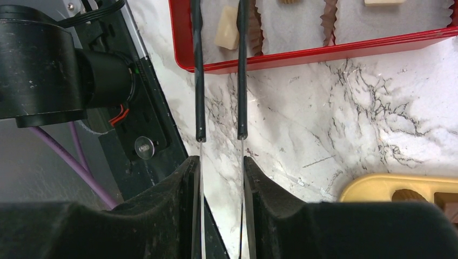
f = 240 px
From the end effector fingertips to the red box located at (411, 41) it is 139 mm.
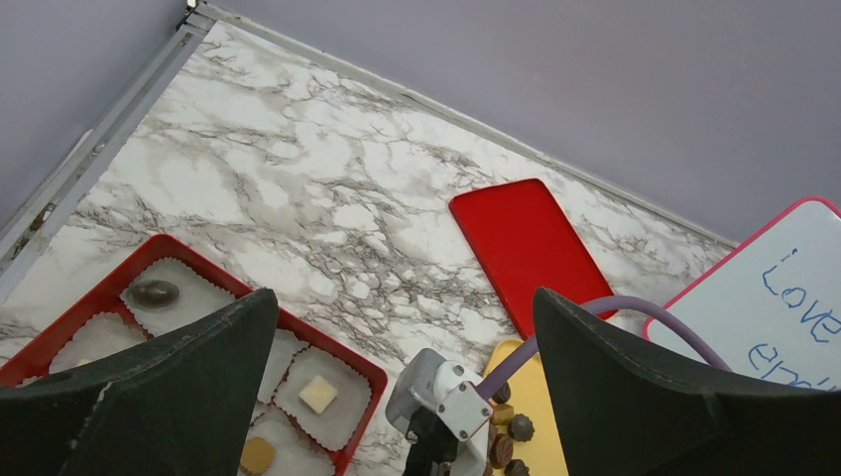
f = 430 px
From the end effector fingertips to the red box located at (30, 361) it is 337 mm.
